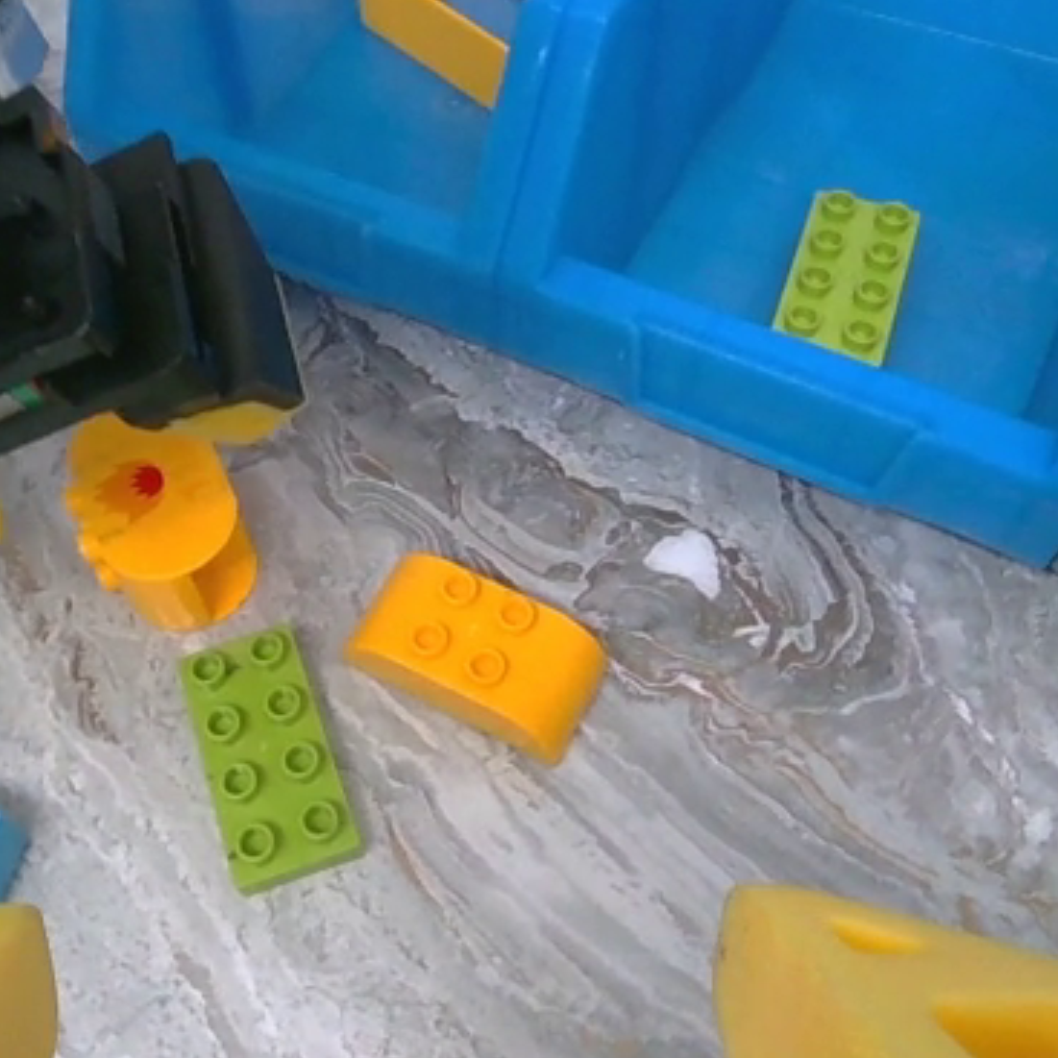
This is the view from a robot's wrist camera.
If a robot asked for the leftmost of the green brick @ column 272, row 753 and the orange curved brick @ column 479, row 655 picked the green brick @ column 272, row 753, did it make a mistake? No.
Swiping on a touchscreen showing this image from the orange curved brick @ column 479, row 655 straight over to the green brick @ column 272, row 753, would the swipe go left or right? Left.
